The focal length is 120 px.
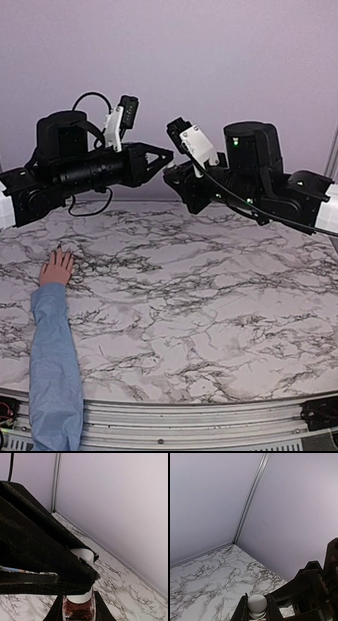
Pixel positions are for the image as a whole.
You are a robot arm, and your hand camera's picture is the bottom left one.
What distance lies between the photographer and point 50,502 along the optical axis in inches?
31.72

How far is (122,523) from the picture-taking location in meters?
0.544

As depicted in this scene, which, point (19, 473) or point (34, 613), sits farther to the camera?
point (19, 473)

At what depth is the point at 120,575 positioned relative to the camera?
0.531 m

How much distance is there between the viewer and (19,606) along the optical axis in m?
0.334

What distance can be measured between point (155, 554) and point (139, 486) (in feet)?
0.981

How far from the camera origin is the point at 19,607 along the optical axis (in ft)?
1.087

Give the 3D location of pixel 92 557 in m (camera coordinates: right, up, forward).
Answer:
(0.004, -0.011, 0.065)

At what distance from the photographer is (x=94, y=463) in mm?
511

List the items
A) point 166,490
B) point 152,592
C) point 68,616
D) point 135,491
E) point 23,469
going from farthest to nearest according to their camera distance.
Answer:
point 23,469 → point 152,592 → point 135,491 → point 166,490 → point 68,616

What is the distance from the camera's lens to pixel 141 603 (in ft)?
1.429

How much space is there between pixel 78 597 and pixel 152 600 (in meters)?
0.565

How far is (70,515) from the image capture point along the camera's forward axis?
768mm

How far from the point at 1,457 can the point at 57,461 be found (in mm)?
350

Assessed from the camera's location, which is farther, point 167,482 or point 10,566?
point 167,482

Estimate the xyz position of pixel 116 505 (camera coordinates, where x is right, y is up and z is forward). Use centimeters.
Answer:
(15.1, 14.4, 52.9)

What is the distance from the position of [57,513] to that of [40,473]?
0.302 metres
